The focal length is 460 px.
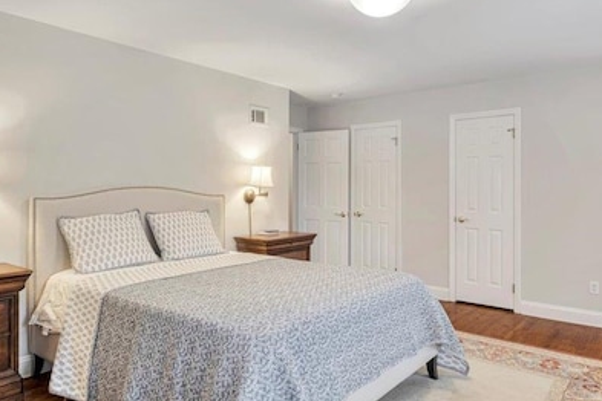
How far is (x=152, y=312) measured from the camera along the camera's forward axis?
222cm

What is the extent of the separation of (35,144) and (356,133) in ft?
12.2

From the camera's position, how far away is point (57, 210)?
3227 millimetres

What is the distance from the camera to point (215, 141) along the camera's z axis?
14.6 ft

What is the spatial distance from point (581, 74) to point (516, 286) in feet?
7.00

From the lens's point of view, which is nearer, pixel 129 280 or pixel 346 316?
pixel 346 316

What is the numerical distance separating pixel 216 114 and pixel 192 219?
3.85ft

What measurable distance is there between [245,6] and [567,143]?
331 cm

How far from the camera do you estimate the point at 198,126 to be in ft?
14.0

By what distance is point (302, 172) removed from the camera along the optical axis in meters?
6.37

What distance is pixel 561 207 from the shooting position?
440 centimetres

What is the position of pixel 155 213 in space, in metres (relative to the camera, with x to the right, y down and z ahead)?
(-1.18, 0.10, 3.76)

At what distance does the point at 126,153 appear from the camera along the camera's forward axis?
3.70m

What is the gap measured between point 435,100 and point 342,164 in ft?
4.69

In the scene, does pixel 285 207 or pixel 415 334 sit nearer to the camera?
pixel 415 334

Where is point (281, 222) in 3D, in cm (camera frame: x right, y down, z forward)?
(-22, 24, 522)

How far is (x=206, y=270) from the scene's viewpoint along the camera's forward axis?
123 inches

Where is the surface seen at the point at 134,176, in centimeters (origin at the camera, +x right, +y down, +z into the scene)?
(-135, -20, 376)

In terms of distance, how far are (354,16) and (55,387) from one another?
9.41 ft

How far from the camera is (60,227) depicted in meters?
3.19

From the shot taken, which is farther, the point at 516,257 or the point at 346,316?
the point at 516,257

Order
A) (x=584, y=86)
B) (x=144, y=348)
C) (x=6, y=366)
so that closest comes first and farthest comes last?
(x=144, y=348) → (x=6, y=366) → (x=584, y=86)

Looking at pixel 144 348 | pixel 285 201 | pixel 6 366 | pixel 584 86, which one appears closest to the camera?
pixel 144 348
